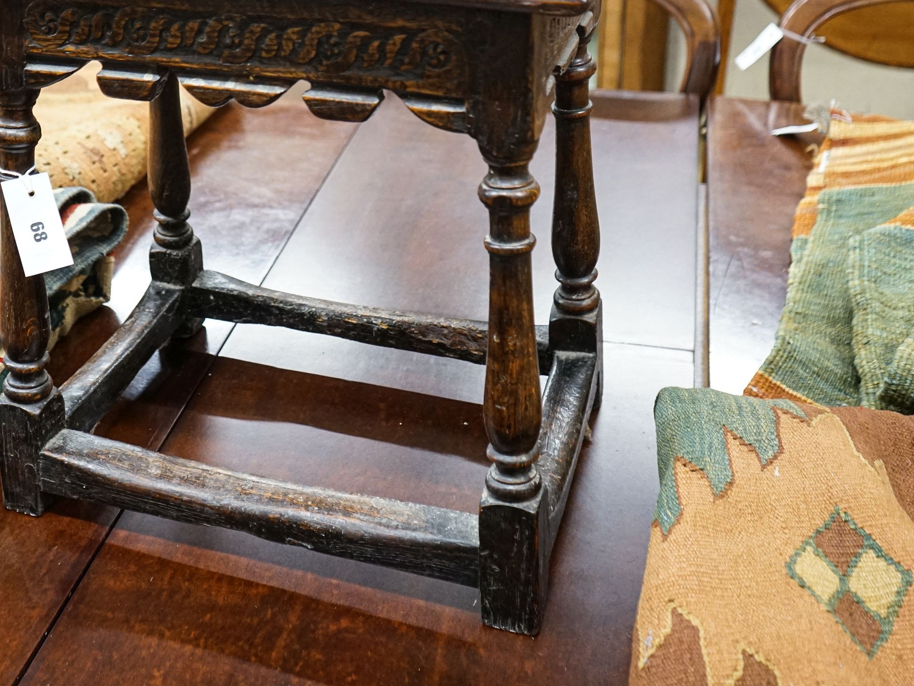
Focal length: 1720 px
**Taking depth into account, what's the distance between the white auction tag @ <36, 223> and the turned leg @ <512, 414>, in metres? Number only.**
0.35

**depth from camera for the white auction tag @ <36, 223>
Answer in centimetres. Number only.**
119

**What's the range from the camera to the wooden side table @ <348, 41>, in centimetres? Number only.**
108

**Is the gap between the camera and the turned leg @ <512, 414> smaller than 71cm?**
no

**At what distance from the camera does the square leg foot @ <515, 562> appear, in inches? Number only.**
45

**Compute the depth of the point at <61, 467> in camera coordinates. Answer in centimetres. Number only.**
125

